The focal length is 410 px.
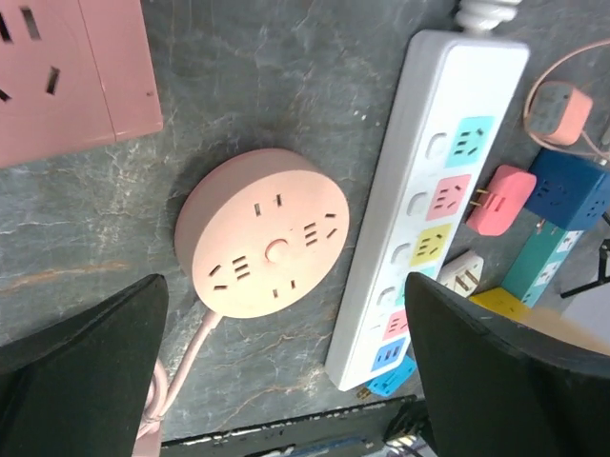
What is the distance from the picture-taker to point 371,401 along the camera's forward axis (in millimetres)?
507

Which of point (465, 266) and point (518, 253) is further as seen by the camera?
point (518, 253)

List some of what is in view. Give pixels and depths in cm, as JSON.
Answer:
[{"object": "round pink socket", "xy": [265, 233], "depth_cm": 22.1}, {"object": "pink cube socket", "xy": [23, 77], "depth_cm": 10.3}, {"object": "pink plug", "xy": [499, 200], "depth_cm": 37.0}]

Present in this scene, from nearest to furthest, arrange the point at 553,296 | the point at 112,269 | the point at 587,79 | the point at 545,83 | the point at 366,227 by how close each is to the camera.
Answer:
the point at 112,269 → the point at 366,227 → the point at 545,83 → the point at 587,79 → the point at 553,296

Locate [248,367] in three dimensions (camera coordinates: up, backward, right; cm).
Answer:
(-11.3, -33.1, -4.6)

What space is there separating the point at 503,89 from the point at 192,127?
19.4 centimetres

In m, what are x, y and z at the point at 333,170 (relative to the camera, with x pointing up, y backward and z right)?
(0.037, -0.265, 0.018)

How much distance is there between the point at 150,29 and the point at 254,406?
31.5 cm

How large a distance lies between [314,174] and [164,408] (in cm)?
18.2

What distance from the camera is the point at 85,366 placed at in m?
0.085

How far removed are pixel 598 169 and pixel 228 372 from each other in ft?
1.155

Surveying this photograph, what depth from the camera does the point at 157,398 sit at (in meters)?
0.255

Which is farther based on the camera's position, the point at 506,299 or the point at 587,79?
the point at 506,299

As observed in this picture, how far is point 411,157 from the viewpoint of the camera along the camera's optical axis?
9.97 inches

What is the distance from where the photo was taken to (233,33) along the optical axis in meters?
0.186

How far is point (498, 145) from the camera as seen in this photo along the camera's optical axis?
0.351 meters

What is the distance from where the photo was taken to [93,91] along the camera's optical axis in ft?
0.374

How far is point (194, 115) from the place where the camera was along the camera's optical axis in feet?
0.644
